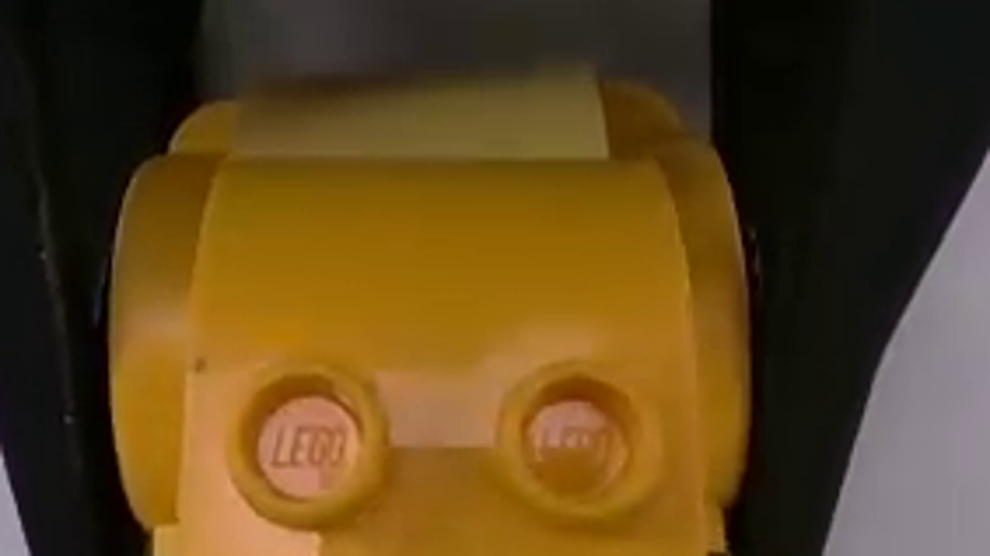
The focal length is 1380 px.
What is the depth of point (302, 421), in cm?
8.7
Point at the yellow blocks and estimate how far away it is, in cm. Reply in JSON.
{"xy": [442, 512], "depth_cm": 8.5}
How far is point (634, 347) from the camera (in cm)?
8.8
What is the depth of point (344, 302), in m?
0.089
